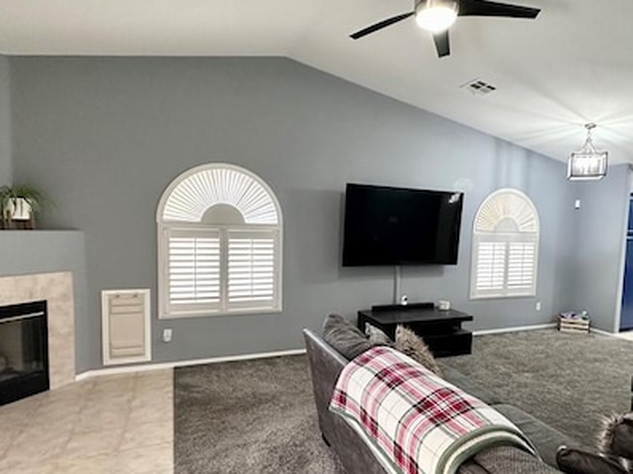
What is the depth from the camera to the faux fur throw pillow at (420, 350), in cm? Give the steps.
Opposite edges: (394, 340), (440, 370)
Actual span across the view ≈ 30.8 cm
Span in pixels = √((440 - 394)² + (370 - 340)²) = 55 px
Focal length ≈ 430 px
Depth = focal length · actual span / span in pixels = 430 · 30.8 / 55 = 240.8 cm
